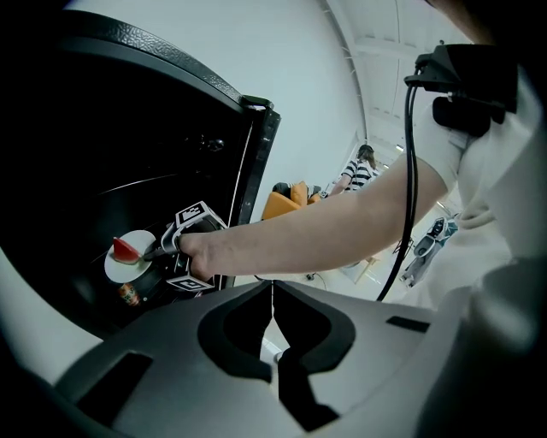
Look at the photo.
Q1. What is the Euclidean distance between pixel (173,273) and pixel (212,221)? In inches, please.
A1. 4.3 in.

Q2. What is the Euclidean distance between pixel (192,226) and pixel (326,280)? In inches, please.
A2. 70.6 in.

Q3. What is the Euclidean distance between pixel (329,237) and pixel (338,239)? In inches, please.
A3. 0.5 in.

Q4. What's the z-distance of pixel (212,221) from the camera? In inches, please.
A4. 8.8 in.

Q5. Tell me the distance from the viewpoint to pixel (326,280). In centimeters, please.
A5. 156.8 cm.

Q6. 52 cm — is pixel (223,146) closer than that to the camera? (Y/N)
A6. Y.

